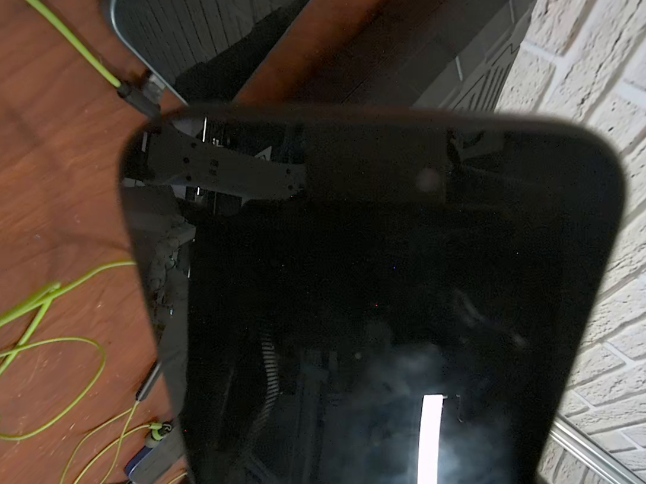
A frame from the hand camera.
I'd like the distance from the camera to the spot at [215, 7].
181mm
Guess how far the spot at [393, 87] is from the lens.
234mm
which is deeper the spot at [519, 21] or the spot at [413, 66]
the spot at [519, 21]
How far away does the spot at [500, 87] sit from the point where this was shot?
361mm
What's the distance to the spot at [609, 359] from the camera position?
538mm
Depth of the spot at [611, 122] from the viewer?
347mm
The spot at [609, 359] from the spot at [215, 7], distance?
640mm
